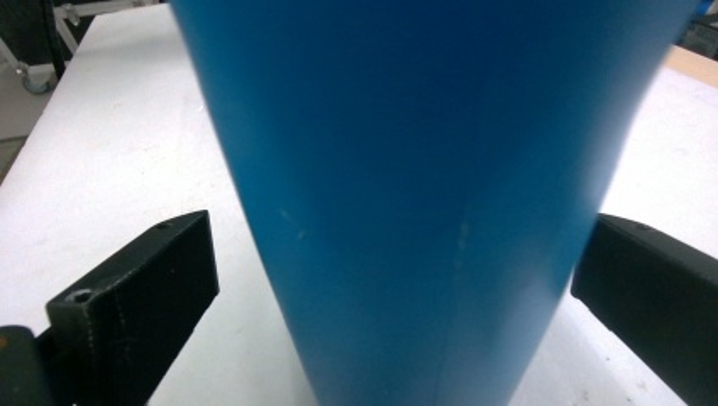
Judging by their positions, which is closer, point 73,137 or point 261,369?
point 261,369

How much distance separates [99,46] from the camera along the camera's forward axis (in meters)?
0.402

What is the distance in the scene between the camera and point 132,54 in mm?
379

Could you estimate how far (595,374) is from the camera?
138 millimetres

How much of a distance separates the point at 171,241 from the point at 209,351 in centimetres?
9.5

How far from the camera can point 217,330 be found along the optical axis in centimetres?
15.7

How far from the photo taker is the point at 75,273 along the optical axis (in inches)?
7.21

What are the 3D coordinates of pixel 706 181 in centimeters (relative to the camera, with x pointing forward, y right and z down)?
(20.7, 19.7, -1.2)

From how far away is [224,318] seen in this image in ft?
0.529

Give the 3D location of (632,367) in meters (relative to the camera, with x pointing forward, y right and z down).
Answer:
(0.139, 0.104, 0.063)

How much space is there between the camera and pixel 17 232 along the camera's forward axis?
8.12 inches

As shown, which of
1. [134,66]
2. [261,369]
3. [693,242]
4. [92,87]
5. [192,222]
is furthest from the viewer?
[134,66]

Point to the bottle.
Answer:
(424, 195)

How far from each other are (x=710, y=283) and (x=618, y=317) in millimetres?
22

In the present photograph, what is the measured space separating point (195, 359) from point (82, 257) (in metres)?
0.095

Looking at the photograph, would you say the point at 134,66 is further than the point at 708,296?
Yes

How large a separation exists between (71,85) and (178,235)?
0.361 meters

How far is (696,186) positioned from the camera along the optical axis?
0.671 ft
